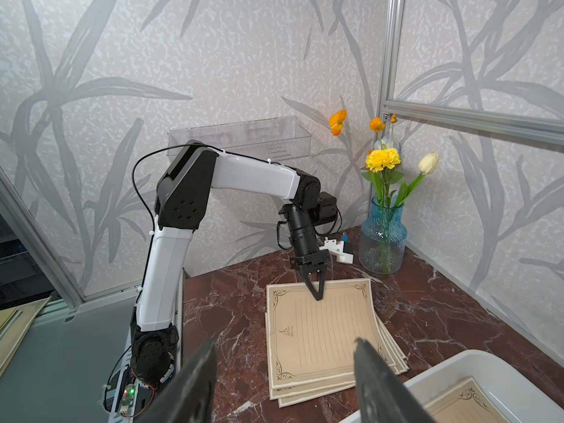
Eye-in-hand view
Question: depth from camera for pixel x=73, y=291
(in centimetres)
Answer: 68.3cm, roughly.

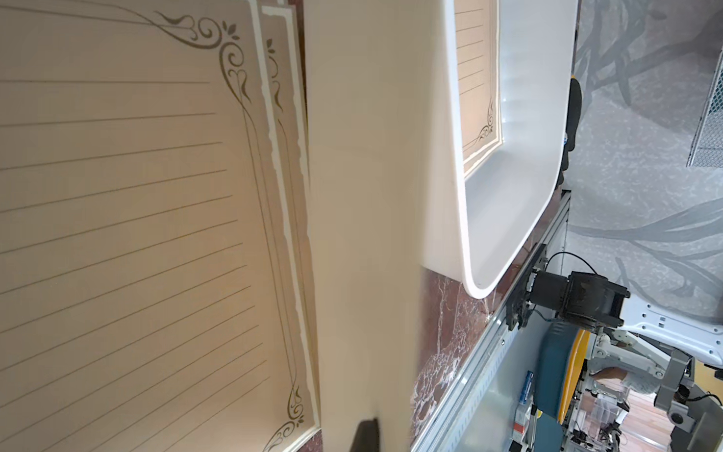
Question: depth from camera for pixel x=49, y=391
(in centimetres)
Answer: 12.8cm, roughly.

